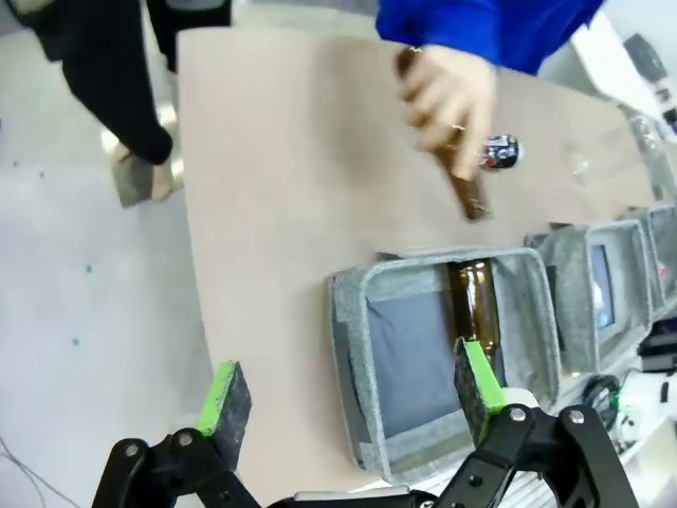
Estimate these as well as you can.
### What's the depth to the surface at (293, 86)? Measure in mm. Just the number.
462

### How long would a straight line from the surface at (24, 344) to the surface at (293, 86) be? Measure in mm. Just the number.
1203

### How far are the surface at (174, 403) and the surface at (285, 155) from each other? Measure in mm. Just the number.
1005

